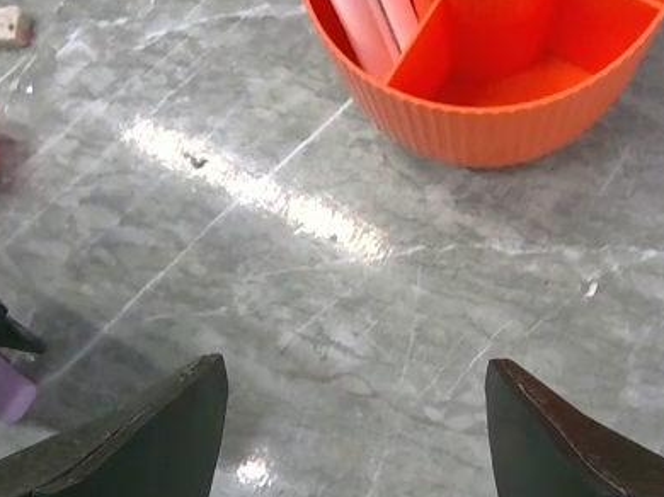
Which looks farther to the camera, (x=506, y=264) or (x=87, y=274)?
(x=87, y=274)

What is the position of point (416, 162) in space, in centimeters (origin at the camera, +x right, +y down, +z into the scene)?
(4.3, -4.3, 34.2)

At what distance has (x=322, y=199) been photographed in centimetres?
34.9

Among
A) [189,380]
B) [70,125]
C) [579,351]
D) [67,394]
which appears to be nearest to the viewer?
[189,380]

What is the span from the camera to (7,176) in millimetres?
393

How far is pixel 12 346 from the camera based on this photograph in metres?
0.325

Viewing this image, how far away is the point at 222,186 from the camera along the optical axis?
363mm

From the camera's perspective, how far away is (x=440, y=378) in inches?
12.52

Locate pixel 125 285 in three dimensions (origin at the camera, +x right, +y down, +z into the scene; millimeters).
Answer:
(-110, 20, 364)

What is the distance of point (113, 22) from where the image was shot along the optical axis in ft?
1.304

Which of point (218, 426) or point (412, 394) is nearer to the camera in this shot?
point (218, 426)

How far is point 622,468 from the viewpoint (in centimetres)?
7.9

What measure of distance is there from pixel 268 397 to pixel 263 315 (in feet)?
0.136

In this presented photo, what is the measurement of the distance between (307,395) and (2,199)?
20.9 cm

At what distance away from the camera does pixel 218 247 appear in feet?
1.168

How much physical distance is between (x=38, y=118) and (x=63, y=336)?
12.7cm

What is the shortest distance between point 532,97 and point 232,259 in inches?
6.66

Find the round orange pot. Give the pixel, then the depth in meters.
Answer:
(499, 123), 0.248 meters
